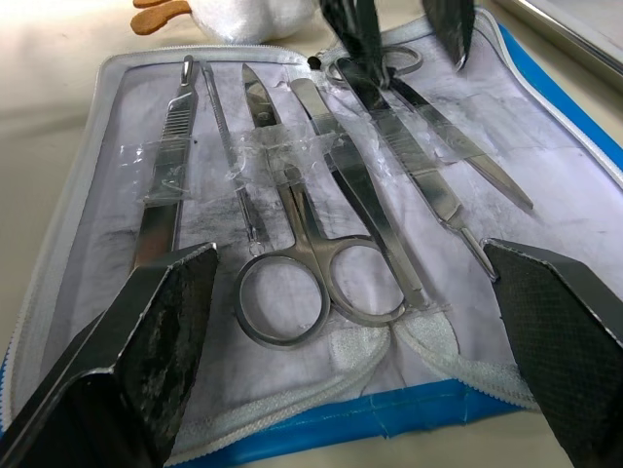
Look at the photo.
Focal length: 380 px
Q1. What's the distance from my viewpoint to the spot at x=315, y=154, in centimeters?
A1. Roughly 12.8 cm.

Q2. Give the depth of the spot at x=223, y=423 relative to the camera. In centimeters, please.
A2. Roughly 7.6 cm.

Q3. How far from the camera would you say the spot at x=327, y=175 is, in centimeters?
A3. Roughly 12.3 cm.

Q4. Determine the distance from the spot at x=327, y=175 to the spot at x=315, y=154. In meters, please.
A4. Roughly 0.010 m.

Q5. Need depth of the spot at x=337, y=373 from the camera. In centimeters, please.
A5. Roughly 8.3 cm.

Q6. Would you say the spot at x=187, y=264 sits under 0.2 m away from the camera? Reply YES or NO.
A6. YES.

